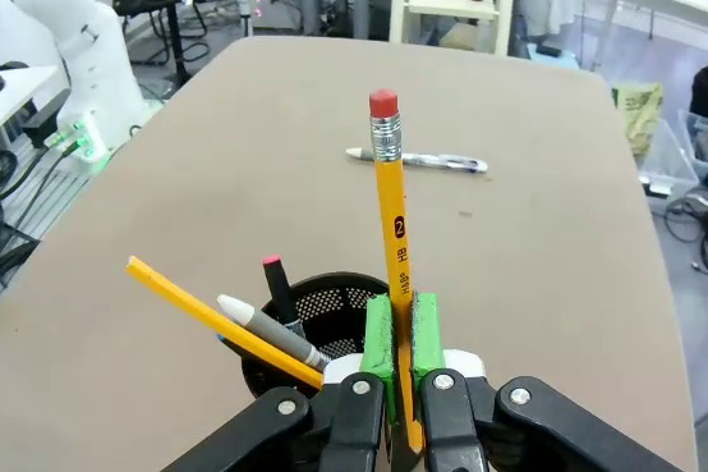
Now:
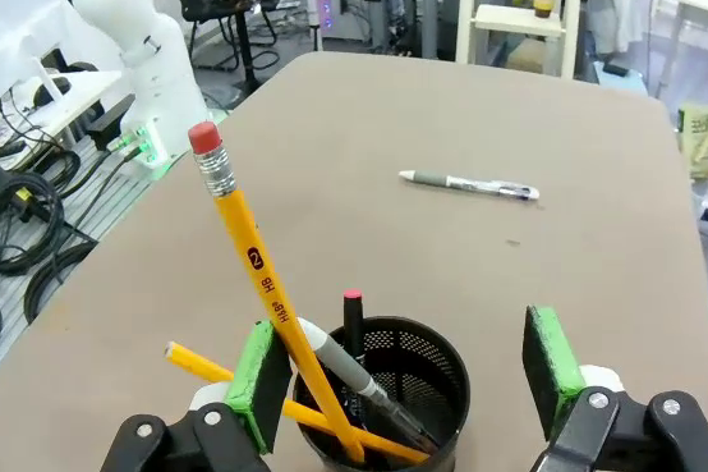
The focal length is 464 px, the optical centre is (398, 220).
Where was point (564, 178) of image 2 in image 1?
[509, 151]
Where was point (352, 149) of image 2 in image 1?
[295, 130]
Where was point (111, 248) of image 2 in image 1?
[56, 244]
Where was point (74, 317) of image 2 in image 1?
[23, 318]
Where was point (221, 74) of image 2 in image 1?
[152, 68]
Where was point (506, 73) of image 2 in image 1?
[445, 52]
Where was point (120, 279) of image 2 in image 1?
[67, 274]
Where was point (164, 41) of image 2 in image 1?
[101, 30]
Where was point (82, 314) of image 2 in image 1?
[31, 313]
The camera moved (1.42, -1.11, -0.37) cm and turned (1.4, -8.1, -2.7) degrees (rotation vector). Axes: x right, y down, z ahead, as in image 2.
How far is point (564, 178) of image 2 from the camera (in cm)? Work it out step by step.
Match in image 1: (509, 151)
Lens distortion: too large to triangulate
Depth ≈ 47.2 cm
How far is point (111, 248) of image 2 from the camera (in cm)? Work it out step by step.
Match in image 1: (56, 244)
Lens distortion: too large to triangulate
Depth ≈ 41.7 cm
